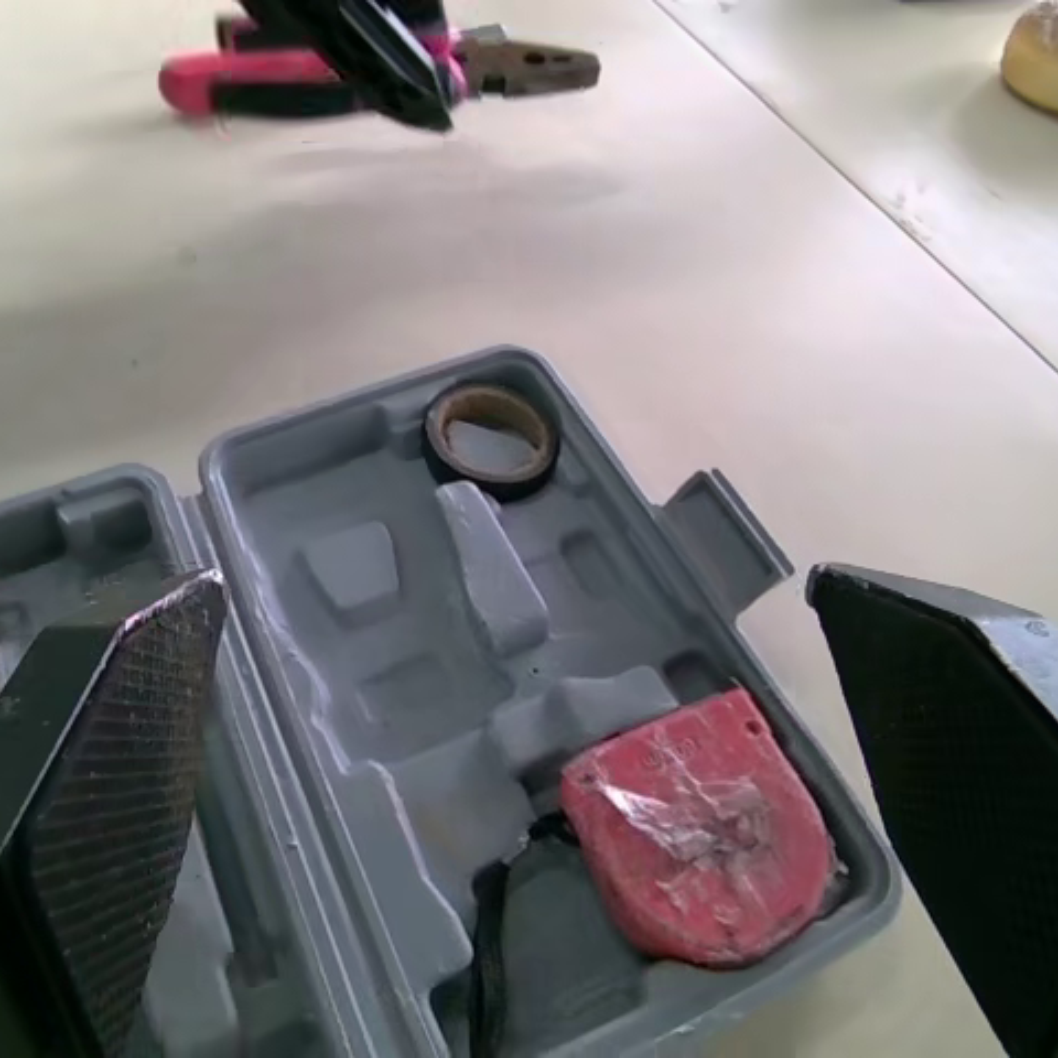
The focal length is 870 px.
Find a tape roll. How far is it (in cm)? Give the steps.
Pixel: (499, 417)
Endpoints: (426, 419), (556, 461)
Size in the image = √((556 - 426)² + (461 - 419)²) = 137 px
Physical size ≈ 4.3 cm
Depth = focal length · physical size / size in the image = 870 · 4.3 / 137 = 27.3 cm
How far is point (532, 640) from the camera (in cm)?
24.0
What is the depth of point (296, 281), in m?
0.336
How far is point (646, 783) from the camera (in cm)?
20.8
